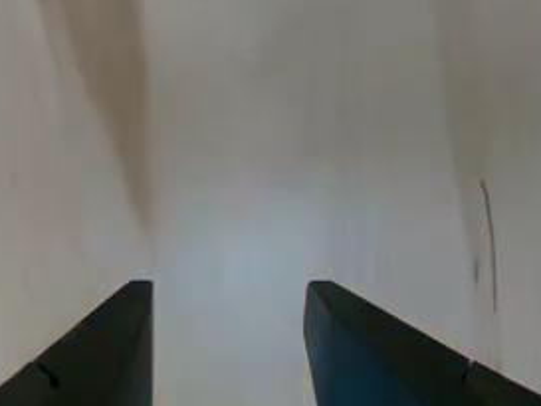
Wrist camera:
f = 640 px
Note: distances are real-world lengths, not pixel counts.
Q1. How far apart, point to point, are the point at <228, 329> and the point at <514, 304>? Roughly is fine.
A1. 0.07 m.

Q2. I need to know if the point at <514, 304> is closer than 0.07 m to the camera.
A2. No.

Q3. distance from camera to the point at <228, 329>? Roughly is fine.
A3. 0.16 m.

